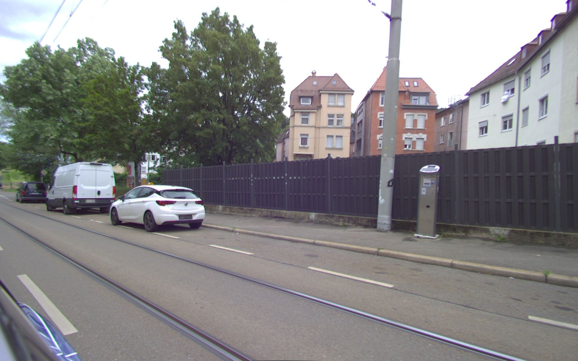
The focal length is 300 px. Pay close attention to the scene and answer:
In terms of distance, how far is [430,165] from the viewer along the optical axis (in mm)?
7605

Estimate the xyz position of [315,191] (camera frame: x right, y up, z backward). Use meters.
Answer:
(1.07, -0.39, -10.28)

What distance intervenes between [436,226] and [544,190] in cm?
223

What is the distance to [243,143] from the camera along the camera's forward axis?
23379mm

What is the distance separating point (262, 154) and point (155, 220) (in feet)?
50.1

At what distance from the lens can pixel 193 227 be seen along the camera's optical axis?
1025 cm

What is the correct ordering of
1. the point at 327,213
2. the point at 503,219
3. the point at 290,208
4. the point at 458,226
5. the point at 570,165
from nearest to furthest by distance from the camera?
the point at 570,165, the point at 503,219, the point at 458,226, the point at 327,213, the point at 290,208

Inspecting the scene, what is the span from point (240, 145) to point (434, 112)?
31.4m

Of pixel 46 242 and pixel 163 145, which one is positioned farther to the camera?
pixel 163 145

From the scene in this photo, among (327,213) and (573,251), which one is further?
(327,213)

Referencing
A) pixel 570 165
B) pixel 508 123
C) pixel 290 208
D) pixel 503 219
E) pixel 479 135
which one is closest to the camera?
pixel 570 165

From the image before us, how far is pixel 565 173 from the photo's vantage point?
6.15 m

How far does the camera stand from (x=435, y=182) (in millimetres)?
7297

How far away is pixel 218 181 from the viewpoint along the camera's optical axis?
13907 mm

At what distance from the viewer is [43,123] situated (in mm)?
27784

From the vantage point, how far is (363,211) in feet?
29.8

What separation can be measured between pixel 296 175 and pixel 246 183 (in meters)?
2.70

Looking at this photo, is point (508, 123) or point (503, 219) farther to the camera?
point (508, 123)

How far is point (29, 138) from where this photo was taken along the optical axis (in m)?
27.0

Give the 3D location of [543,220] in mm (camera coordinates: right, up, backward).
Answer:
(5494, -840, -6366)

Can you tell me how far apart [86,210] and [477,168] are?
17.8m

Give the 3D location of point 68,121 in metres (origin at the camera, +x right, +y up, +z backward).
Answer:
(-20.43, 5.35, -28.38)

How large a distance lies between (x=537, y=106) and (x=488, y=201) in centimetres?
1926
